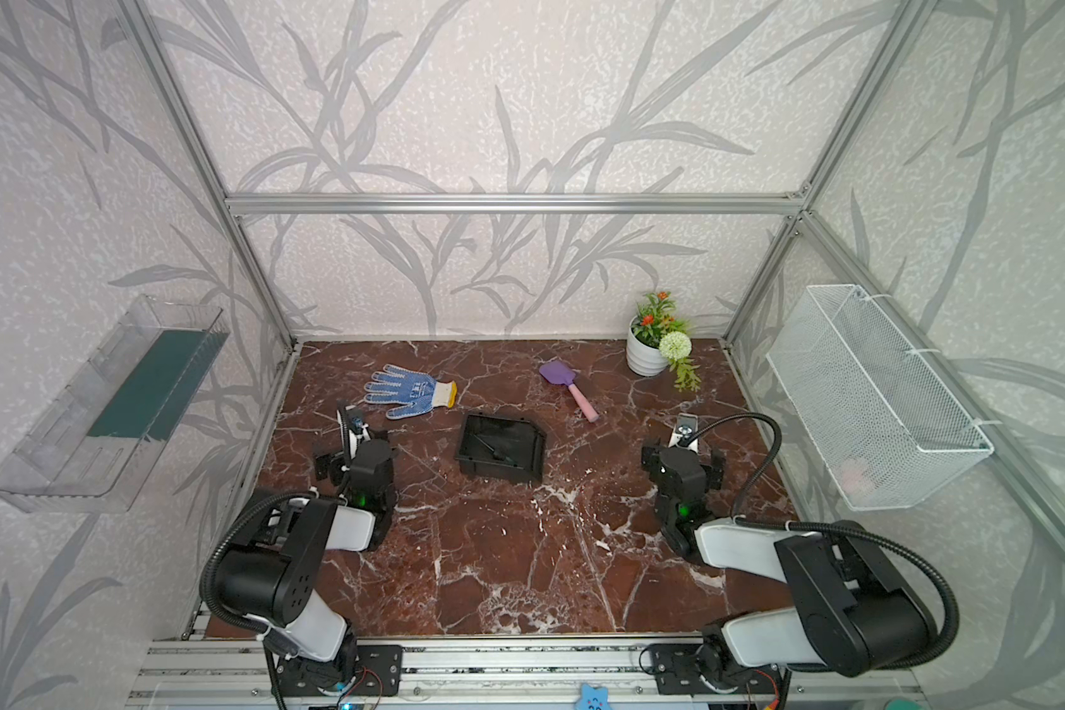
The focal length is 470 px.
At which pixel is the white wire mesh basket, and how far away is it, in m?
(882, 421), 0.656 m
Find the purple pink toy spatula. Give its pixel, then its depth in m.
(554, 370), 1.169 m
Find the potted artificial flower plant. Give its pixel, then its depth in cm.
(661, 340), 103.8 cm
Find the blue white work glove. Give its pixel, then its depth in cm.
(413, 393), 111.7 cm
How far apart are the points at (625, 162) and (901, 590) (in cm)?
80.4
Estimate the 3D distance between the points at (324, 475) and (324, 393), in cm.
33.5
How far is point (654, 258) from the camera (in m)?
1.097
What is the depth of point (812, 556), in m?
0.467
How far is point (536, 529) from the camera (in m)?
0.911
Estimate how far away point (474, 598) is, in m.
0.832
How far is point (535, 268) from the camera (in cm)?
112.3
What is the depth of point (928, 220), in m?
0.723
